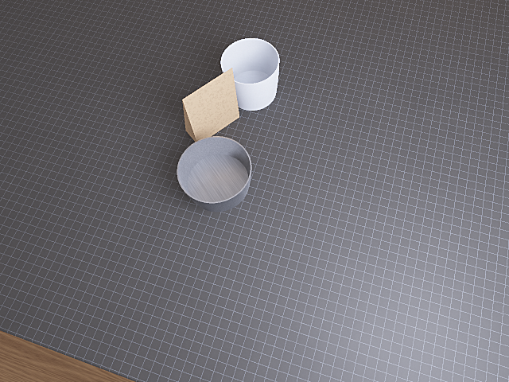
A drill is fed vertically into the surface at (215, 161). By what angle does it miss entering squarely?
0°
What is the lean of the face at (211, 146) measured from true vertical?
7°
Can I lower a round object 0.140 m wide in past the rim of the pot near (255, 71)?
nope
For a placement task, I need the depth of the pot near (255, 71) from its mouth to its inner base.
0.077 m
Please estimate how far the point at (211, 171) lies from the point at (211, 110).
0.103 m
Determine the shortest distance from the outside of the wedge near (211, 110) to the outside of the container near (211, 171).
0.026 m
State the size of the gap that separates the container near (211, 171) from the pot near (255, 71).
0.091 m
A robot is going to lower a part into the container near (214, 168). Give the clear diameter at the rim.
0.115 m
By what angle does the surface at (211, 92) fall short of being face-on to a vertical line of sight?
90°
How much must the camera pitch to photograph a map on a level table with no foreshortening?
24°
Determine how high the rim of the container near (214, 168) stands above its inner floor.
0.048 m
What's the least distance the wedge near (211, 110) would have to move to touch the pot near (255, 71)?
0.006 m
